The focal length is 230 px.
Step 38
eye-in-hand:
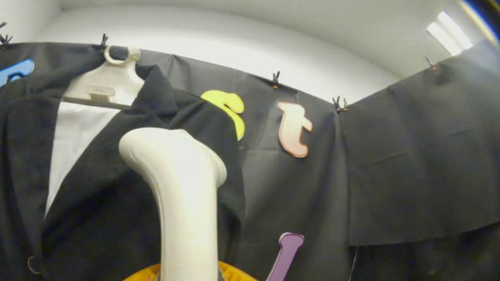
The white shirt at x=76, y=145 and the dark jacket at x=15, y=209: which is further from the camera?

white shirt

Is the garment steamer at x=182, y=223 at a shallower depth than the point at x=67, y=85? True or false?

true

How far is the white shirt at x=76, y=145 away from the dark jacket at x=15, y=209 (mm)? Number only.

114

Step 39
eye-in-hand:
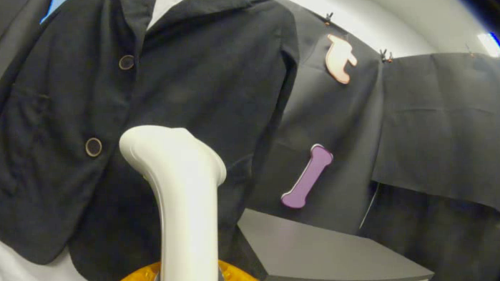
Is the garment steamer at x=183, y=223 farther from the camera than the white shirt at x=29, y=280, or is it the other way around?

white shirt

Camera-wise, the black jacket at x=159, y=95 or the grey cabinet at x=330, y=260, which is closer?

black jacket

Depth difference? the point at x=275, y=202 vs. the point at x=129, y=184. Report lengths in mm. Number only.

650

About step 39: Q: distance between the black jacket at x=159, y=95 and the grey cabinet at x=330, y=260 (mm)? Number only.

374

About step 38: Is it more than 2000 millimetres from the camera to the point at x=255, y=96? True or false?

false

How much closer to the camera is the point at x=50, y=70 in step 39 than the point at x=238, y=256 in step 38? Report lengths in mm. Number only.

490

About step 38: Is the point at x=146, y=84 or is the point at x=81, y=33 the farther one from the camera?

point at x=81, y=33

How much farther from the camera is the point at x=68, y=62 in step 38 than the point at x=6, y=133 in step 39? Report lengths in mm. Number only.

504

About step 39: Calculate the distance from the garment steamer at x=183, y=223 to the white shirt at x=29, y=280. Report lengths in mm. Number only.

296

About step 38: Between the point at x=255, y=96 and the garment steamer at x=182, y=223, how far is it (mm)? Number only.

928

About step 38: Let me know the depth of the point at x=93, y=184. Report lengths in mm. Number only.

179

